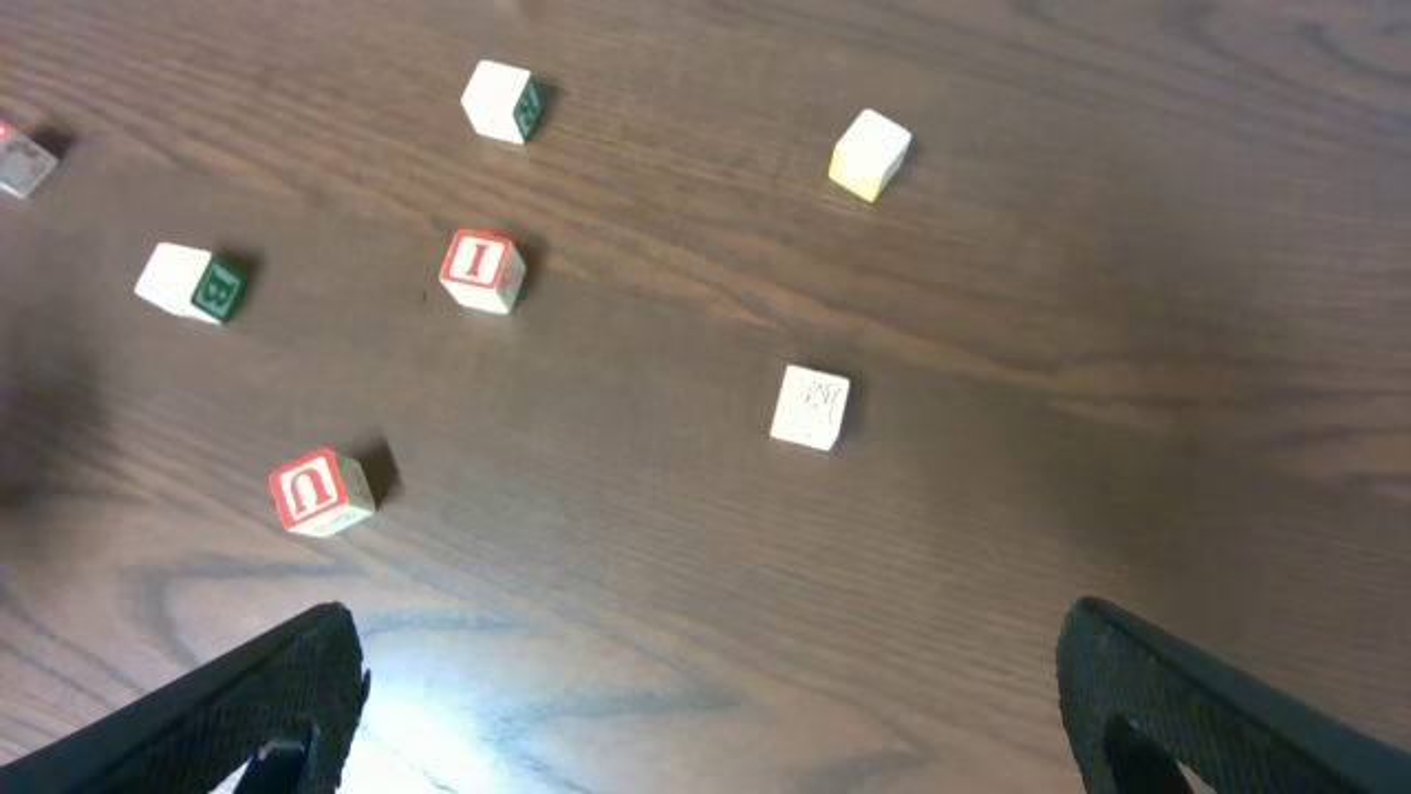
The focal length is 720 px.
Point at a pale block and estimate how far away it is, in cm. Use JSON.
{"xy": [810, 406], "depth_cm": 33.5}
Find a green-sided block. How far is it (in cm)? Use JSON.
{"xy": [217, 296], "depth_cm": 38.0}
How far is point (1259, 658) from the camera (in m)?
0.323
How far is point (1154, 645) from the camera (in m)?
0.075
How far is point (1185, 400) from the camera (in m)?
0.360
